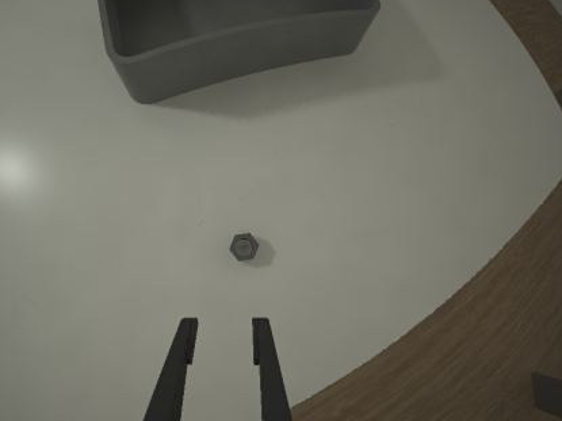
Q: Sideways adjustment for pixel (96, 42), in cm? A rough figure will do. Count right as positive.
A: -14
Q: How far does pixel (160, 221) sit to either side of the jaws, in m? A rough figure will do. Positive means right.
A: -0.06
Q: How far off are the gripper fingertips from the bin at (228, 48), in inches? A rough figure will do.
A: 7
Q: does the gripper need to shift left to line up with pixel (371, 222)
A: No.
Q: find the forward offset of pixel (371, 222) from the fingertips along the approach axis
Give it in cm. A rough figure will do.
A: 11
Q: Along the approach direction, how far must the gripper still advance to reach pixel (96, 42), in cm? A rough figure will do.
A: 20
